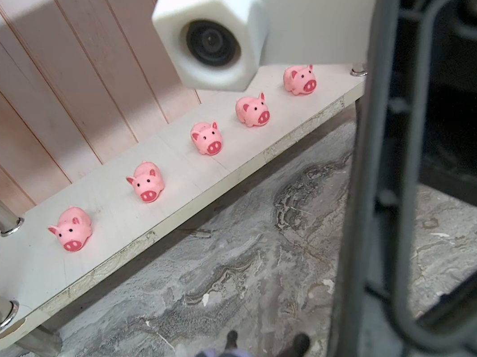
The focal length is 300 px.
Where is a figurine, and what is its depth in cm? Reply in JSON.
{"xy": [147, 182], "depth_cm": 30.7}
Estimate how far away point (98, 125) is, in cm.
53.9
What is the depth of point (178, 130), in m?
0.416
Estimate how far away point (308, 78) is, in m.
0.351
